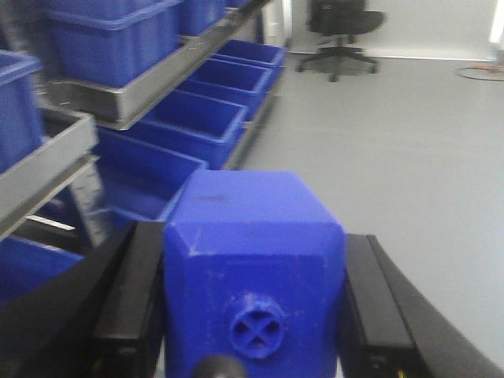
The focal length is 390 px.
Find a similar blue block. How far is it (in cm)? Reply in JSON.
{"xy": [254, 247], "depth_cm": 8.6}
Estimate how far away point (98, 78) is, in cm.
88.6
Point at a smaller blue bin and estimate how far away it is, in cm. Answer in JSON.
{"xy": [30, 264], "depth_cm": 89.1}
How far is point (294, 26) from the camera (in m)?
3.42
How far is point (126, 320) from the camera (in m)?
0.08
